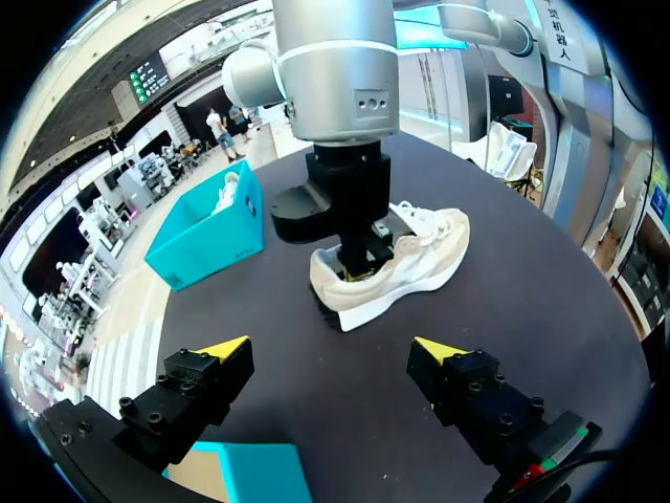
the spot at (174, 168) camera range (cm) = 524
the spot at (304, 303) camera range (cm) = 37
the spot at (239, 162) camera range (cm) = 67
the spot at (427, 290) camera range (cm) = 32
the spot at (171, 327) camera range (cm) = 42
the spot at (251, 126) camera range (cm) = 611
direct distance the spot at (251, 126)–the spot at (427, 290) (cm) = 781
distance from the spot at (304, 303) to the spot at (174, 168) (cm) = 749
